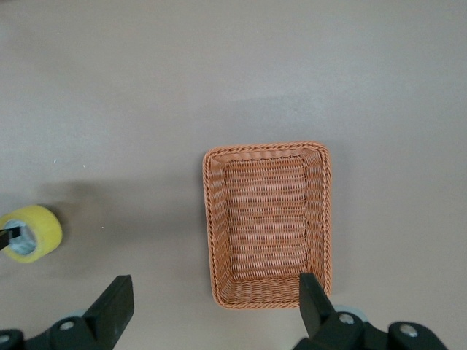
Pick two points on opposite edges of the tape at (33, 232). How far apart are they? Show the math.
Actual size ≈ 10.9 cm
Opposite edges: (22, 208), (39, 257)
Size in the image = √((39 − 22)² + (257 − 208)²) = 52 px
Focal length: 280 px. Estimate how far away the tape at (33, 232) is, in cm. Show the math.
Depth = focal length × actual size / size in the image = 280 × 10.9 / 52 = 58.7 cm
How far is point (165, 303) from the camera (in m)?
0.666
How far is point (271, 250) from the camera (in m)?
0.625
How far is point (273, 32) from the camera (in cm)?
56.1
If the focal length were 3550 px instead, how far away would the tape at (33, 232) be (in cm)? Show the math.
Depth = focal length × actual size / size in the image = 3550 × 10.9 / 52 = 744.1 cm
